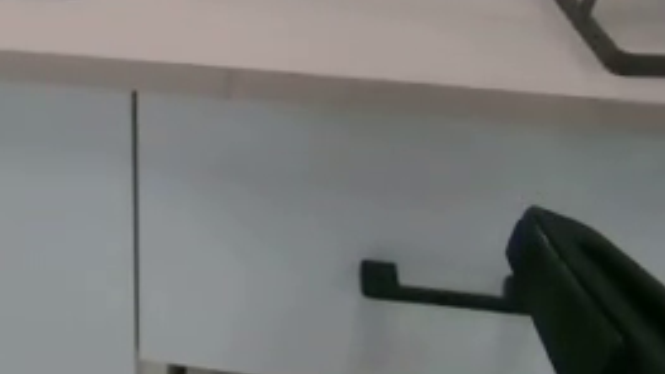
lens-to-pixel (372,34) distance (m): 0.450
pixel (97,162) distance to camera (m): 0.446
3D dist pixel (97,162) to pixel (249,13) (m): 0.113
pixel (69,289) camera distance (m): 0.497
distance between pixel (112,147) and pixel (269,205) (m): 0.092
pixel (269,205) depth estimate (m): 0.464
pixel (249,13) depth estimate (m): 0.453
